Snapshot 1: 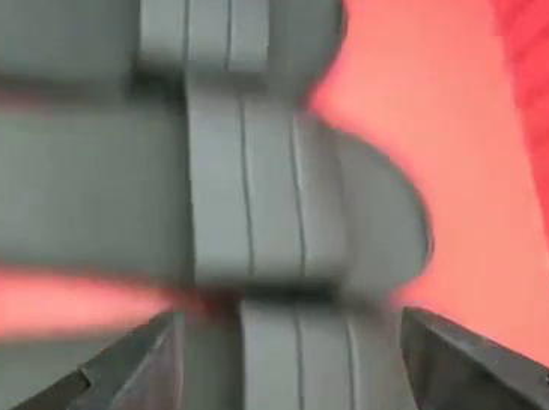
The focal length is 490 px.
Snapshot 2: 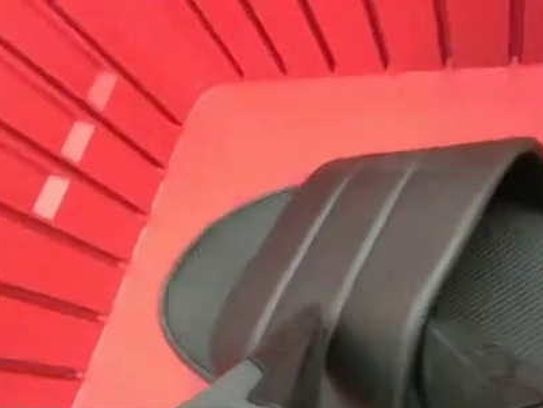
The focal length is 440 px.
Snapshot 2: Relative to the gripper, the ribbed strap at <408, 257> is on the right.
